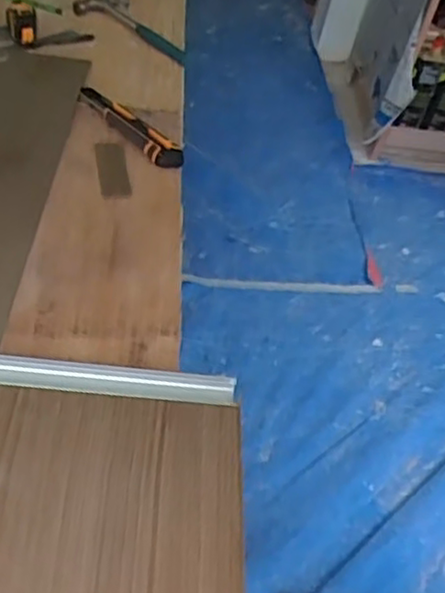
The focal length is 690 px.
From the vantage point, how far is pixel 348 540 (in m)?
1.299

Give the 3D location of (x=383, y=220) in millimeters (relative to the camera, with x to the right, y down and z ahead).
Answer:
(436, -202, 1930)

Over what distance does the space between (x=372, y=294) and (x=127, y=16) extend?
0.873 m

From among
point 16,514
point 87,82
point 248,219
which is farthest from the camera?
point 248,219

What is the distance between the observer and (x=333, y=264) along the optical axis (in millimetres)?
1794

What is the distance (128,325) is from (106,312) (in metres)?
0.030

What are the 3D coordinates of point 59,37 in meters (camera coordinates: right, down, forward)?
(-0.284, -0.447, 1.219)

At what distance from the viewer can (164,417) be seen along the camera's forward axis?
26.27 inches

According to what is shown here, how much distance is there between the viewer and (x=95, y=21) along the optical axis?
124.6cm

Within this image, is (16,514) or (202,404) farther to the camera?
(202,404)

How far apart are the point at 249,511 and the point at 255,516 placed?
0.056ft

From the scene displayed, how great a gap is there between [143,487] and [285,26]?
245.6 centimetres

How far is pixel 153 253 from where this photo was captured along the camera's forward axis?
0.826 metres

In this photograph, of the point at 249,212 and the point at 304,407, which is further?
the point at 249,212

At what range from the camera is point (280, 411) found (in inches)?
57.05

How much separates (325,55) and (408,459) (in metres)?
1.690

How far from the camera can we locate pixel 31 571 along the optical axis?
1.761 feet

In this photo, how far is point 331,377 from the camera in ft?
5.035

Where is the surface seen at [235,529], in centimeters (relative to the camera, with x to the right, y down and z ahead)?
(1.1, 20.2, 58.8)

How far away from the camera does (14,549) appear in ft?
1.790

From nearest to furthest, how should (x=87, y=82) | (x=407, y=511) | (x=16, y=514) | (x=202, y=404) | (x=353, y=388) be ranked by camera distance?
(x=16, y=514), (x=202, y=404), (x=87, y=82), (x=407, y=511), (x=353, y=388)

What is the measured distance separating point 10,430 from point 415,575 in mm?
919

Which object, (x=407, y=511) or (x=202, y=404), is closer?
(x=202, y=404)
